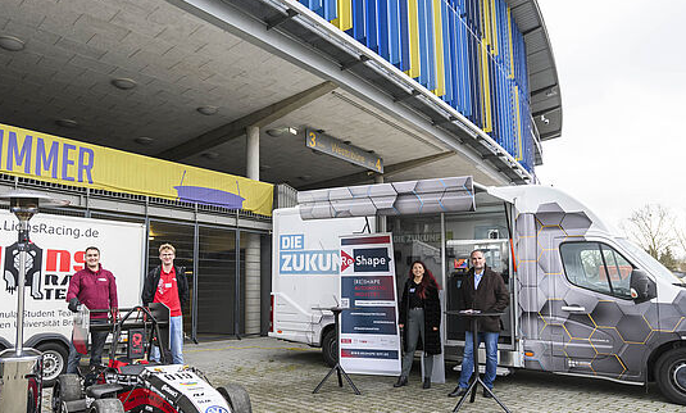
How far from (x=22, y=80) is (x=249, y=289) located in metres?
8.04

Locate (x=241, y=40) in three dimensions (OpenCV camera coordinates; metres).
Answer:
(-2.34, -3.85, 13.03)

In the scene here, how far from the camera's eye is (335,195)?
8.73 m

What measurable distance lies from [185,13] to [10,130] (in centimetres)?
404

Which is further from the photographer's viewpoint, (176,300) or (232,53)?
(232,53)

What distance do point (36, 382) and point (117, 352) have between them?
1.18 metres

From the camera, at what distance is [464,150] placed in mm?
24350

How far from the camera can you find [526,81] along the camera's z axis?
3240cm

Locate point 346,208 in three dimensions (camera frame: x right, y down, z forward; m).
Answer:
(0.06, 0.02, 8.62)

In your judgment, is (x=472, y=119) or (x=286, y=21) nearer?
(x=286, y=21)

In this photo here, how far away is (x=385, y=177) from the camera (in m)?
25.8

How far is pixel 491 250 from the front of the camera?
9.09m

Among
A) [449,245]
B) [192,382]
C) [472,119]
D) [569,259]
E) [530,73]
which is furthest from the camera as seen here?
[530,73]

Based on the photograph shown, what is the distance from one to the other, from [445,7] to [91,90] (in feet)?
42.3

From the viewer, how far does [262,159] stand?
77.7ft

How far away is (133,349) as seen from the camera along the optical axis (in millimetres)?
5894

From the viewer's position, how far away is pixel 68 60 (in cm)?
1360

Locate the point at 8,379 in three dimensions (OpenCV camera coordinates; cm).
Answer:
(-269, 138, 474)

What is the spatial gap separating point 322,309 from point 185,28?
684cm

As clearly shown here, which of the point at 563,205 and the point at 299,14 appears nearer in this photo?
the point at 563,205

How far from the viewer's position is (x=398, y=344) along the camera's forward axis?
7.90 m

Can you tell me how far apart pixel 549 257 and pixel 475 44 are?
18.0 meters

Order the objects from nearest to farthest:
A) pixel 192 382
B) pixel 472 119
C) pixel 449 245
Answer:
pixel 192 382
pixel 449 245
pixel 472 119
